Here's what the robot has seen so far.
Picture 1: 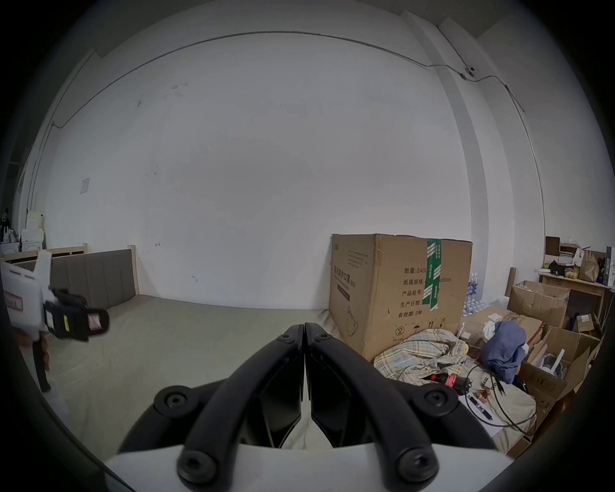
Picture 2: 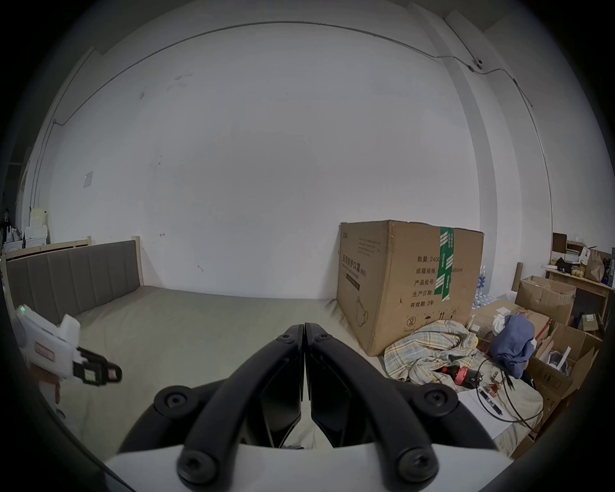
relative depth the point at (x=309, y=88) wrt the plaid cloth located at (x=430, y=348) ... 53.2 centimeters
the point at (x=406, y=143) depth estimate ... 108.8 centimeters
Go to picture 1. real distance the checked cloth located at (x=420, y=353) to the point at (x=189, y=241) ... 139.6 centimeters
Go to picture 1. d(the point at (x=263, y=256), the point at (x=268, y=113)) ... 101.9 centimeters
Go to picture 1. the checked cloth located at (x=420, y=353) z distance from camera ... 49.3 centimeters
